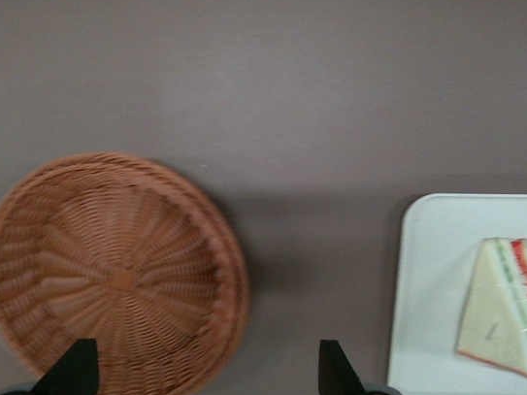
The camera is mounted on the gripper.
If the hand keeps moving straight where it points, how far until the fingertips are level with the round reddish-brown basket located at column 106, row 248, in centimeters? about 27.3 cm
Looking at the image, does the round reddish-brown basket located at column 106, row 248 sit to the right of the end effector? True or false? false
